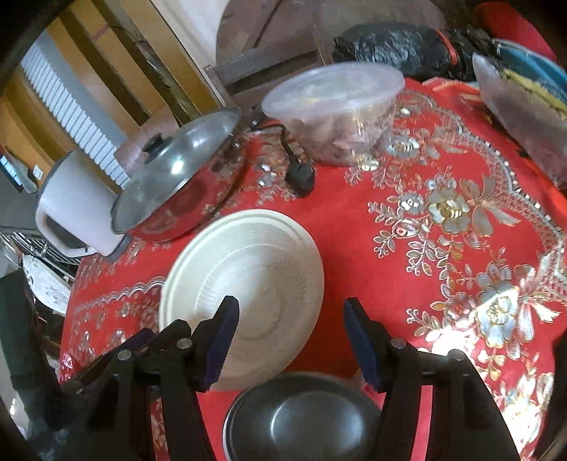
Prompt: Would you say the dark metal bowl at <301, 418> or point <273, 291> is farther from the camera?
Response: point <273, 291>

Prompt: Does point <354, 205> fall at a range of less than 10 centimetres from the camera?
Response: no

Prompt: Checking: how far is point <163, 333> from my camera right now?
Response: 13 centimetres

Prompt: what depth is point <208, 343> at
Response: 8 centimetres

